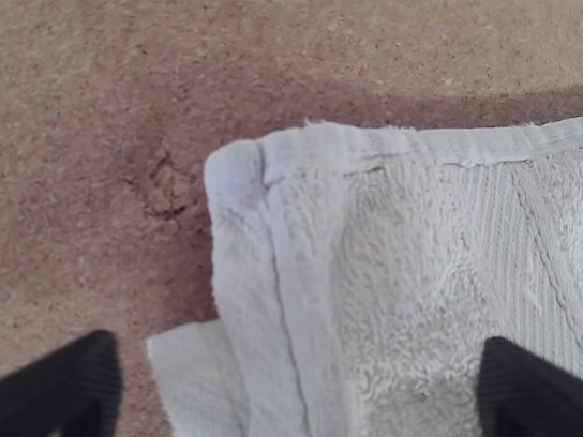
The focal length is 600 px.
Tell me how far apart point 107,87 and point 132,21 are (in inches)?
0.63

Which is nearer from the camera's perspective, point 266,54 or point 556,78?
point 266,54

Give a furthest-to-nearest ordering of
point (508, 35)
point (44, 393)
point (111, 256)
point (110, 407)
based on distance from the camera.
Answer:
point (508, 35) → point (111, 256) → point (110, 407) → point (44, 393)

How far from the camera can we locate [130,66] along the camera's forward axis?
0.12 meters

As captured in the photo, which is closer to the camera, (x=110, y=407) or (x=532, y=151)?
(x=110, y=407)

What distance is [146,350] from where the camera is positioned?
0.12 meters

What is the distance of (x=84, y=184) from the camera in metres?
0.12

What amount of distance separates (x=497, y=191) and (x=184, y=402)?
85 mm

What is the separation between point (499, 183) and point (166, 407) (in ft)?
0.30

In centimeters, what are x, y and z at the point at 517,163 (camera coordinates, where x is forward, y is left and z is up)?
(13.7, -5.6, 1.4)

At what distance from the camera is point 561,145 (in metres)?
0.14

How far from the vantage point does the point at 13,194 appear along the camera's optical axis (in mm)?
115

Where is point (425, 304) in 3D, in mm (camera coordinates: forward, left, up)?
(120, -28, -18)

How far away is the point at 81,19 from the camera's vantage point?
11.8 centimetres

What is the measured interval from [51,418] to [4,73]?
7.9cm

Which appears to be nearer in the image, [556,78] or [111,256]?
[111,256]

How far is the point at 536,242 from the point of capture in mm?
134

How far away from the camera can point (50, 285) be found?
4.62 inches

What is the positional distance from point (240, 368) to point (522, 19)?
12.3 centimetres

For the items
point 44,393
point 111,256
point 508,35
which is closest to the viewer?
point 44,393

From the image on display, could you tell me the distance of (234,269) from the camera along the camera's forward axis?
0.11m

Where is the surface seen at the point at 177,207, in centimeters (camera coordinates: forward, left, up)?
(12.5, 2.5, 0.2)
